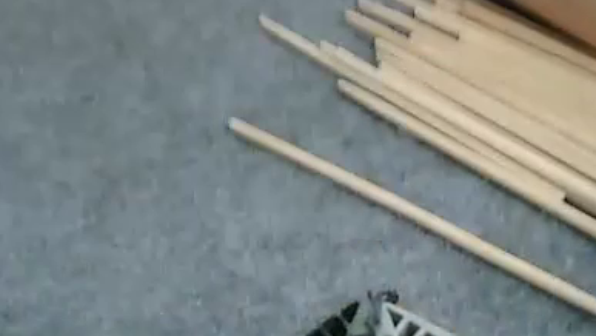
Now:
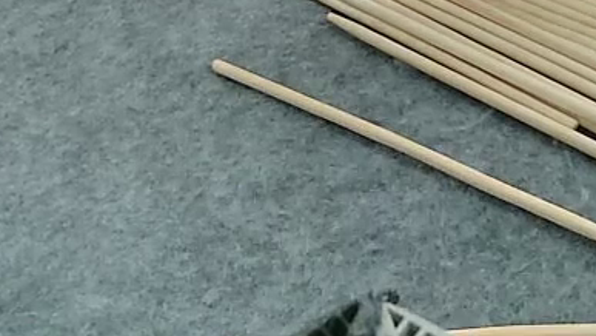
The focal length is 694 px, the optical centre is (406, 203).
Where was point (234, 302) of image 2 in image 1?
out of view
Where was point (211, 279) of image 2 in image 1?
[221, 326]
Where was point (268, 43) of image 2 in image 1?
[282, 105]
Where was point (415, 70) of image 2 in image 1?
[417, 138]
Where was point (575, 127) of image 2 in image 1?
[562, 198]
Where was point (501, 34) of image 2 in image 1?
[497, 109]
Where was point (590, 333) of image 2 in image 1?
out of view
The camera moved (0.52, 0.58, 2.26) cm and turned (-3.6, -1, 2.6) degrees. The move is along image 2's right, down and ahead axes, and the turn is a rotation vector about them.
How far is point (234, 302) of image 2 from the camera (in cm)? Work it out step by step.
Same point in image 1: out of view, so can't triangulate
Depth ≈ 24.1 cm
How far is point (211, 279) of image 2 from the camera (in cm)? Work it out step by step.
Same point in image 1: (221, 326)
Lens distortion: small
Corrected for the turn = (221, 326) rotated by (3.6, 1, -2.6) degrees = (240, 289)
Parallax in x = 240 - 211 = 29 px
Pixels from centre = 240 - 406 = -166 px
Depth = (focal length · move right - pixels from centre · move ahead) / parallax = (694 · 0.52 - (-166) · 2.26) / 29 = (360.88 - (-375.16)) / 29 = 736.04 / 29 = 25.4 cm
